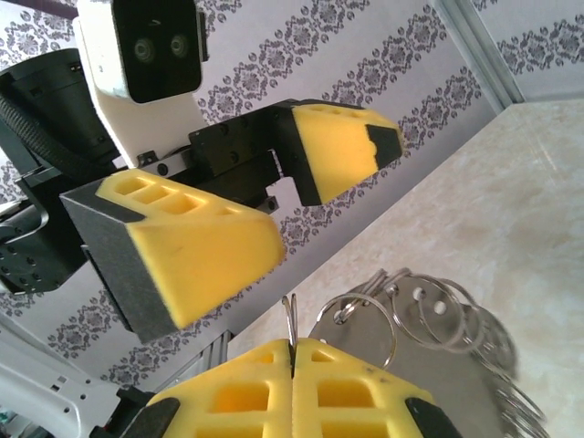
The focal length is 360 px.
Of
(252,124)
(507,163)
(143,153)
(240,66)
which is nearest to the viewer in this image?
(143,153)

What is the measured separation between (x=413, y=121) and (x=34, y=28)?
674 mm

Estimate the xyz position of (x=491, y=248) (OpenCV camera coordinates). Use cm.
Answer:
(23.4, 3.0, 41.9)

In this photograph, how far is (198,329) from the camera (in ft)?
2.449

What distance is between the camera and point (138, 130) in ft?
0.545

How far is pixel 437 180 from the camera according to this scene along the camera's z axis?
633 millimetres

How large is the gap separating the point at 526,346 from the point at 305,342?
0.302 m

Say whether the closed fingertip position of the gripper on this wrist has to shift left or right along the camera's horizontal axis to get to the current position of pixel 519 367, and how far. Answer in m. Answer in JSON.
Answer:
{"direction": "right", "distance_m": 0.188}

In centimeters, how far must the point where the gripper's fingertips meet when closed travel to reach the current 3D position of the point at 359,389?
2.6

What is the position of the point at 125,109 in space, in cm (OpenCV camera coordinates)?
(-7.6, -5.1, 16.2)

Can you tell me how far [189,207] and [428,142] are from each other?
2.267 feet

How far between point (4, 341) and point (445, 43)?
2.646 ft

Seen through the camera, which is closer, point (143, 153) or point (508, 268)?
point (143, 153)

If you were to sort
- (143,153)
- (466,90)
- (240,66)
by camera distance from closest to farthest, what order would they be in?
(143,153), (240,66), (466,90)

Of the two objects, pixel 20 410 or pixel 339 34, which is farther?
pixel 339 34

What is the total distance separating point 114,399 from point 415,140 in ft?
2.139

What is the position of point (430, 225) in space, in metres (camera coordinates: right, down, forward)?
(0.209, 0.005, 0.541)

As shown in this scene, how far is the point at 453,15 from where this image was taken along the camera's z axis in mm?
640

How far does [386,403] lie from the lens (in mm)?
62

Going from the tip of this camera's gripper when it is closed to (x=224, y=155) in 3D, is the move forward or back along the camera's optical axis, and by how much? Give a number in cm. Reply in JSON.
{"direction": "forward", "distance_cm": 9.0}

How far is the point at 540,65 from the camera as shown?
1.943 feet

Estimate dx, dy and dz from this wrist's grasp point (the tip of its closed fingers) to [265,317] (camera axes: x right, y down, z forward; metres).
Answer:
(-0.050, 0.143, 0.587)

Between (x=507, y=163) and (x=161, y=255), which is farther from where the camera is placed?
(x=507, y=163)

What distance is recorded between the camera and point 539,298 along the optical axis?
1.079 ft

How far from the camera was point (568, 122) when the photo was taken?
1.641 feet

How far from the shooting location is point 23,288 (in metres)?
0.256

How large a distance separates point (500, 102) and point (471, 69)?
0.087 meters
